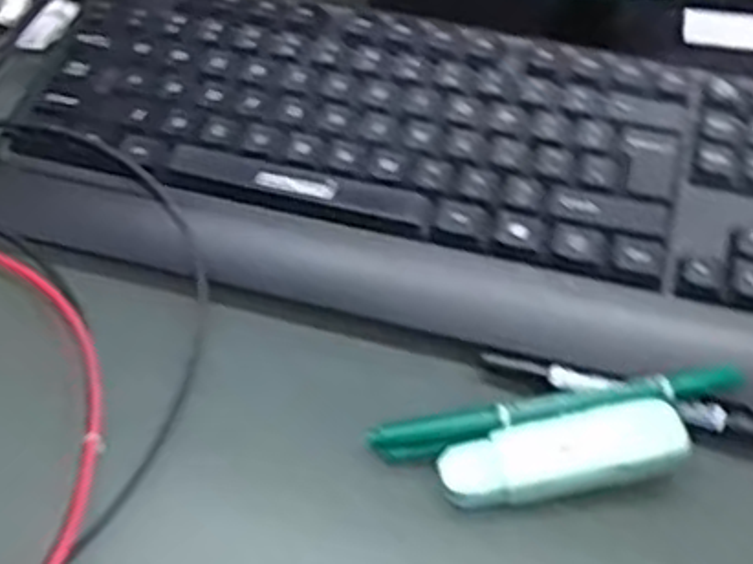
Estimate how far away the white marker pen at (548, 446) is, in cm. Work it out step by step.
Edges: (439, 480), (688, 430)
True size parallel to the image plane ≈ 9.3 cm
Size in pixels = √((688 − 439)² + (480 − 430)²) = 254 px
Focal length ≈ 1110 px
Distance = focal length × true size ÷ size in pixels = 1110 × 9.3 ÷ 254 = 40.6 cm
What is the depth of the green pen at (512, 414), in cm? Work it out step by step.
Edges: (370, 447), (744, 380)
True size parallel to the image plane ≈ 14.3 cm
Size in pixels = √((744 − 370)² + (447 − 380)²) = 380 px
Distance = focal length × true size ÷ size in pixels = 1110 × 14.3 ÷ 380 = 41.8 cm
